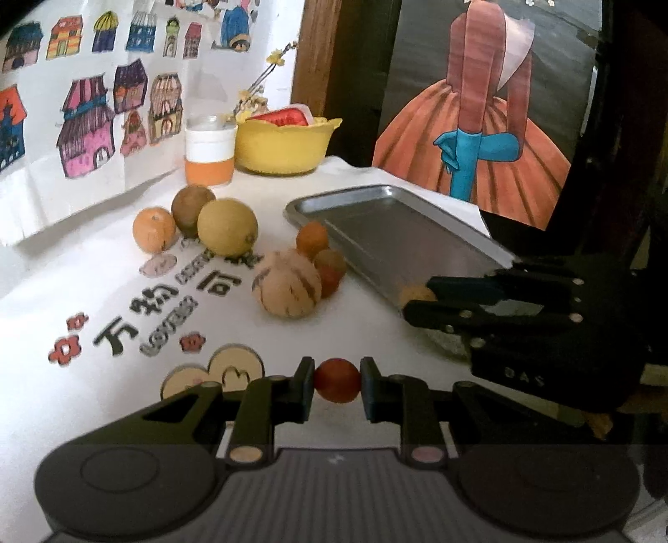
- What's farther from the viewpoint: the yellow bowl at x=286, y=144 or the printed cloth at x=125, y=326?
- the yellow bowl
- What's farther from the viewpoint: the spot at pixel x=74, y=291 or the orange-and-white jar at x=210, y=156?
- the orange-and-white jar at x=210, y=156
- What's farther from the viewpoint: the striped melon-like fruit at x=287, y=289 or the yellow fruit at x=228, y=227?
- the yellow fruit
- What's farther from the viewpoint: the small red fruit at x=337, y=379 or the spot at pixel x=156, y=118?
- the spot at pixel x=156, y=118
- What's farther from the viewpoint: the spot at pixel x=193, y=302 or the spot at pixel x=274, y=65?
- the spot at pixel x=274, y=65
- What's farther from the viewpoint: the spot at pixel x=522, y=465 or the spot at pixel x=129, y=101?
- the spot at pixel x=129, y=101
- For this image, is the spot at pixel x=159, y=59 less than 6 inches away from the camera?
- no
